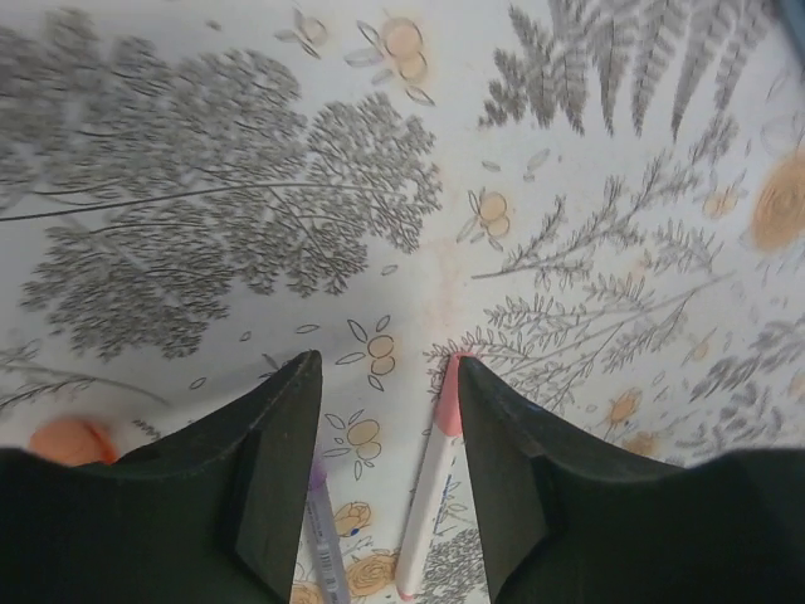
If the purple pen @ (317, 506) tows the pink-capped pen @ (445, 433) behind it, which way is the pair heading in the image, right or left?

left

Would shifting the pink-capped pen @ (445, 433) to the left, in the camera's view, reduce its clearance from the purple pen @ (317, 506)?

yes

